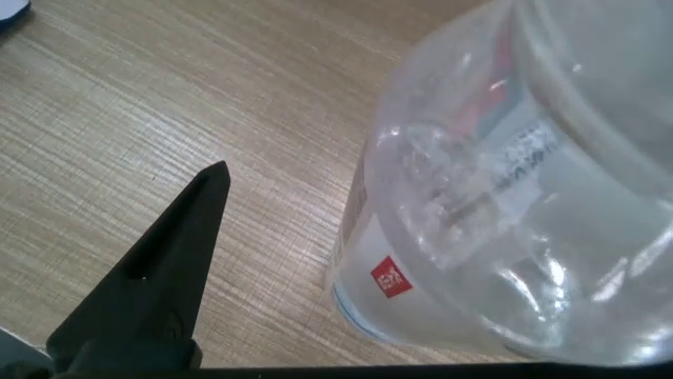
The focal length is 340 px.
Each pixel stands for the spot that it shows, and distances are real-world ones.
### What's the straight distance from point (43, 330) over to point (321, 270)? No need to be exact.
Best guess: 7 in.

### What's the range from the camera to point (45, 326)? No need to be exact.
It's about 8 in away.

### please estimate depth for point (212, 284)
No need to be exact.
9 in.

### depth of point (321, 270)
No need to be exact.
10 in.

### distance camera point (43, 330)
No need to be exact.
8 in or so.

